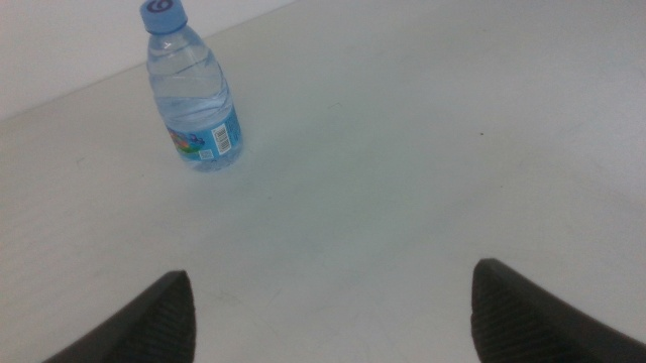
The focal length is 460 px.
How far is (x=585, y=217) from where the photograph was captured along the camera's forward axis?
39.2 centimetres

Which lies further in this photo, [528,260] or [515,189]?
[515,189]

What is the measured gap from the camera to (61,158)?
19.82 inches

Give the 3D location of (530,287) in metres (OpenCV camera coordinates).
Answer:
(0.045, 0.023, 0.099)

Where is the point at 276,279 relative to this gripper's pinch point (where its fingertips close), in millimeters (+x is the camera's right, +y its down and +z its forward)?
(-43, 51, 260)

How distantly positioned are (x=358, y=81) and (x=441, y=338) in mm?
317

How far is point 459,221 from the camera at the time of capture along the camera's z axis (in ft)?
1.312

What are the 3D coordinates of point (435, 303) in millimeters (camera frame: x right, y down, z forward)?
(87, 94, 354)

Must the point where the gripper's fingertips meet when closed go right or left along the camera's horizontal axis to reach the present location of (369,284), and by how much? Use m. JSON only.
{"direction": "right", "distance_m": 0.034}

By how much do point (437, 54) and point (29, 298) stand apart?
19.56 inches

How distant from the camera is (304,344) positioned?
34.2 centimetres

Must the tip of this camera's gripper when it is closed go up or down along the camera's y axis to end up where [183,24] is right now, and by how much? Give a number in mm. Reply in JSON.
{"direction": "up", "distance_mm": 154}

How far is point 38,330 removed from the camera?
14.56 inches

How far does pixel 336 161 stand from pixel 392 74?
15.4 cm

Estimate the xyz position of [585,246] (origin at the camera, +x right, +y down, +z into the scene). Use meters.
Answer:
(0.214, 0.053, 0.374)

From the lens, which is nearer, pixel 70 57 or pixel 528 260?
pixel 528 260

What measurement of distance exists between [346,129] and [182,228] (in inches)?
7.74

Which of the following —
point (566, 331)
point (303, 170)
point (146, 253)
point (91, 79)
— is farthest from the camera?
point (91, 79)

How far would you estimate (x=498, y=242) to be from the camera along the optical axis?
38.4 centimetres

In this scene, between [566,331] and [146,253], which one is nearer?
[566,331]

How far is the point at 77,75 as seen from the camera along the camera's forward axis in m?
0.552

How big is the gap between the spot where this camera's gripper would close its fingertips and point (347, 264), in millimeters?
267

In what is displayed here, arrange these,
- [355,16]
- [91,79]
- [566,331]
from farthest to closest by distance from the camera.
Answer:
[355,16] > [91,79] > [566,331]

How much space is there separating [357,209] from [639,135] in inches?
11.27

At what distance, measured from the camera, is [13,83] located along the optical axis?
20.35 inches

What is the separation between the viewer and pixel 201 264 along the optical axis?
0.397m

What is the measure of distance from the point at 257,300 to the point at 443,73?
13.41 inches
